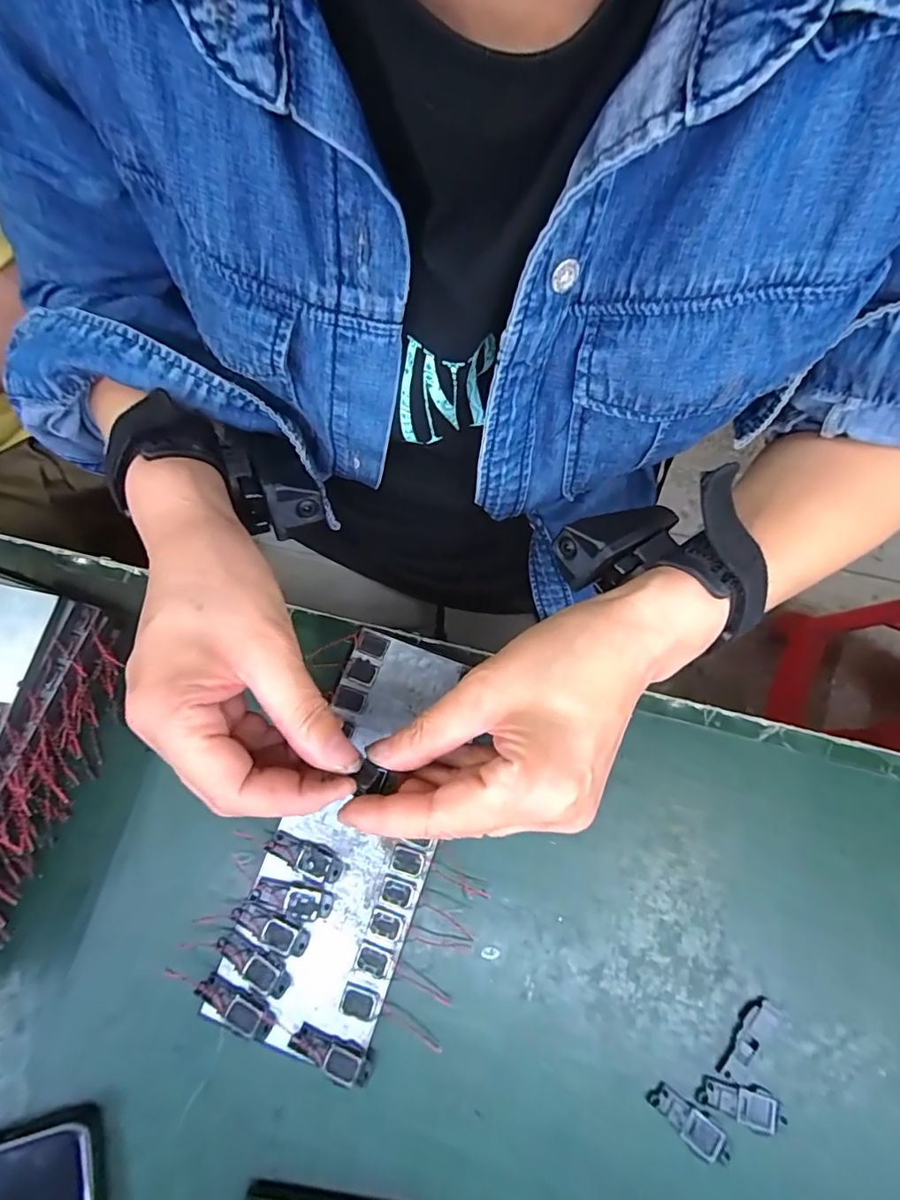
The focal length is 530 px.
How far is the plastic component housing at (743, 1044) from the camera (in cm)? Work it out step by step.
Edge pixels: (767, 999), (724, 1079)
True size ≈ 4.4 cm
Apparent size = √((767 - 724)² + (1079 - 999)²) = 91 px
Depth = focal length · true size / apparent size = 530 · 4.4 / 91 = 25.6 cm
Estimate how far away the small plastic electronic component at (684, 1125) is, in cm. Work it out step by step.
Edge pixels: (656, 1085), (727, 1162)
True size ≈ 4.9 cm
Apparent size = √((727 - 656)² + (1162 - 1085)²) = 105 px
Depth = focal length · true size / apparent size = 530 · 4.9 / 105 = 24.7 cm
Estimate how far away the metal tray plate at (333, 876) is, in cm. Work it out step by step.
Edge pixels: (446, 659), (275, 1050)
True size ≈ 22.5 cm
Apparent size = √((446 - 275)² + (1050 - 659)²) = 427 px
Depth = focal length · true size / apparent size = 530 · 22.5 / 427 = 27.9 cm
